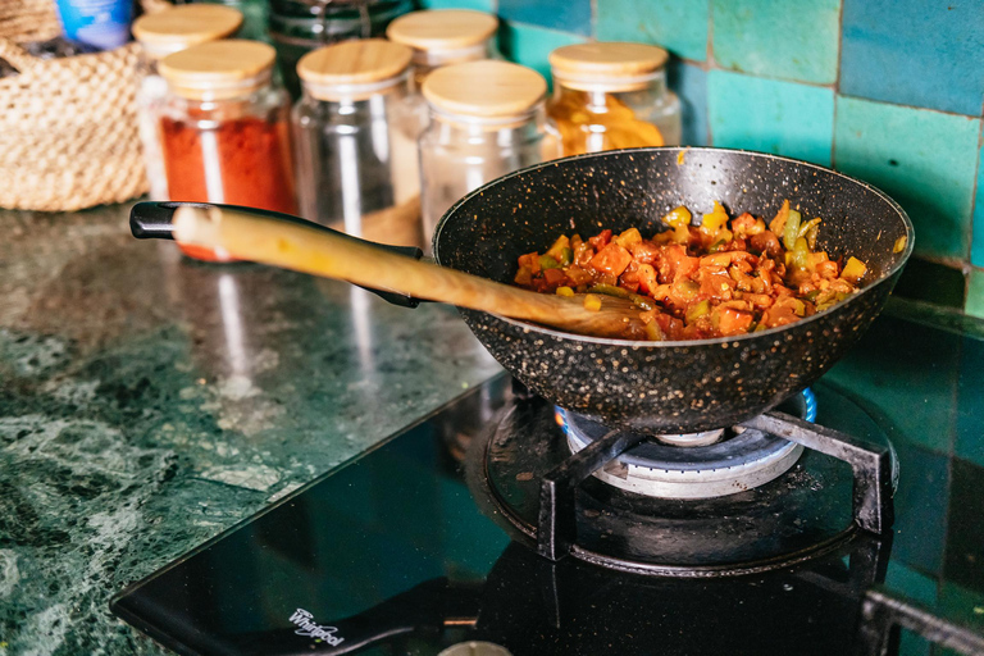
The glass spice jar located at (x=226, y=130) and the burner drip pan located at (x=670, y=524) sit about 53 centimeters from each other.
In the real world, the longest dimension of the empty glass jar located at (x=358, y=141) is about 16 centimeters.
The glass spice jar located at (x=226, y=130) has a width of 10 centimeters.
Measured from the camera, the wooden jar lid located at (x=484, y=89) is 111 centimeters away.
